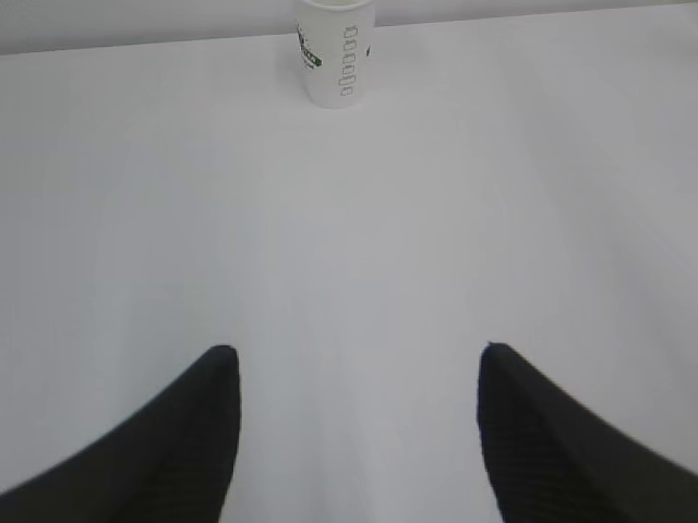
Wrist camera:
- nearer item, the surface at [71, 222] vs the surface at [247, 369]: The surface at [247, 369].
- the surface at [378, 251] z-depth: 43.9 cm.
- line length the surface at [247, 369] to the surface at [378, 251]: 14.1 cm.
